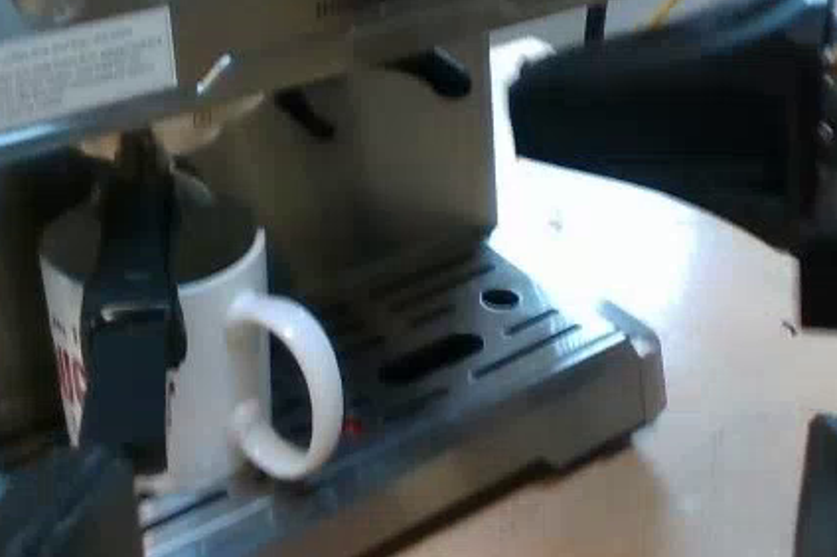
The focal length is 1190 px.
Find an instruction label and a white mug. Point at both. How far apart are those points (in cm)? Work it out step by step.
Instruction label: pixel (14, 83), depth ≈ 32.1 cm
White mug: pixel (222, 429), depth ≈ 44.8 cm
Difference across the image ≈ 11.6 cm
Depth difference = 44.8 - 32.1 = 12.7 cm
Distance = √(difference across the image² + depth difference²) = √(11.6² + 12.7²) = 17.2 cm
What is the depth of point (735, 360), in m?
0.637
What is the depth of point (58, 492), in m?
0.103
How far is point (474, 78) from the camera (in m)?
0.585
